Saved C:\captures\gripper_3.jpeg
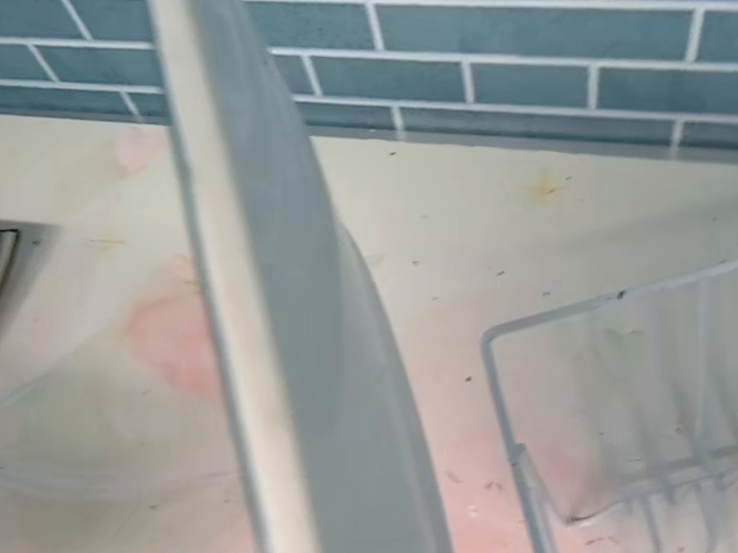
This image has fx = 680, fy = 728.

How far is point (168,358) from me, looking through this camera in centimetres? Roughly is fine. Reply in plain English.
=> 49 centimetres.
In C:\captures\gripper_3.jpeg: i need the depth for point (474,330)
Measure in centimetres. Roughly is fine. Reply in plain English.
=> 44 centimetres or so.
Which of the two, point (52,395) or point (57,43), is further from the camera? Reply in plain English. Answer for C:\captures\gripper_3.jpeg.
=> I think point (57,43).
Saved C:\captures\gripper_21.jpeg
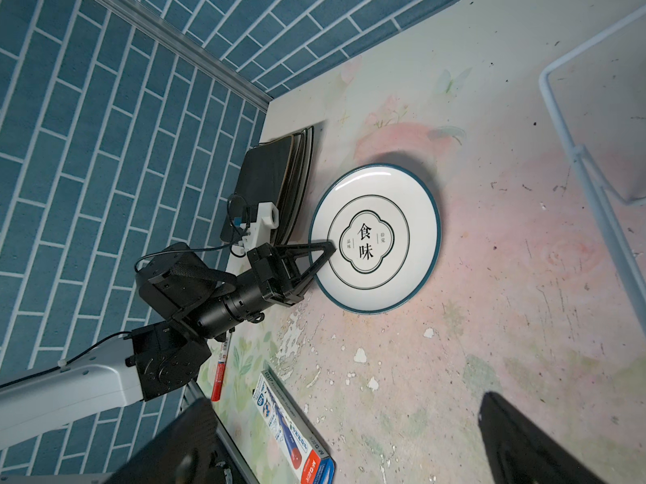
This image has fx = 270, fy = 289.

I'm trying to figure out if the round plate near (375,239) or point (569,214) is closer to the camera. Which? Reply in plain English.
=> Point (569,214) is in front.
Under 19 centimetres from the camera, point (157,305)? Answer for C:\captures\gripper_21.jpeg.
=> No.
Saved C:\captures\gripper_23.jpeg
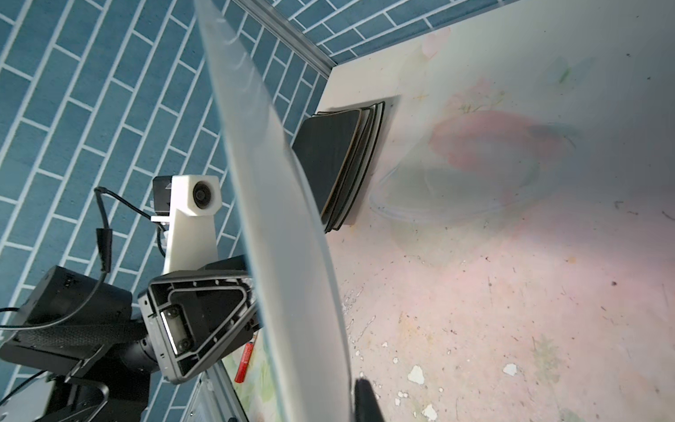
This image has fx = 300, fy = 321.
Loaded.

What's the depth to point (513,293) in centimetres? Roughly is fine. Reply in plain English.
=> That's 29 centimetres.
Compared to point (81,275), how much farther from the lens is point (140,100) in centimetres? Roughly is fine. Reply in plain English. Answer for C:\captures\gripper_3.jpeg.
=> Point (140,100) is 11 centimetres farther back.
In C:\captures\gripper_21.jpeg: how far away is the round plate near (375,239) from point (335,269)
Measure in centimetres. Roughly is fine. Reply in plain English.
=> The distance is about 7 centimetres.
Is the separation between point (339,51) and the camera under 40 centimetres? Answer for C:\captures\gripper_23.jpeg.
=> No.
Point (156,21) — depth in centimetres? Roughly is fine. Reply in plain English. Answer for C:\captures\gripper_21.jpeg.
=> Looks like 63 centimetres.
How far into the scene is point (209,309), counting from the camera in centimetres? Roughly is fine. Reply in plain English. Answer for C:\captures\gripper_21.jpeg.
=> Roughly 34 centimetres.
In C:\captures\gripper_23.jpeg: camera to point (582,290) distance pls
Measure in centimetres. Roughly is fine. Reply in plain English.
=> I'd say 25 centimetres.
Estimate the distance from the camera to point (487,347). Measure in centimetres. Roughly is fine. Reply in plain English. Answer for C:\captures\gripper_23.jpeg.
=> Estimated at 29 centimetres.
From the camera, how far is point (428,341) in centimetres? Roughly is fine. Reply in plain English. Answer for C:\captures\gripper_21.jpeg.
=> Depth: 28 centimetres.
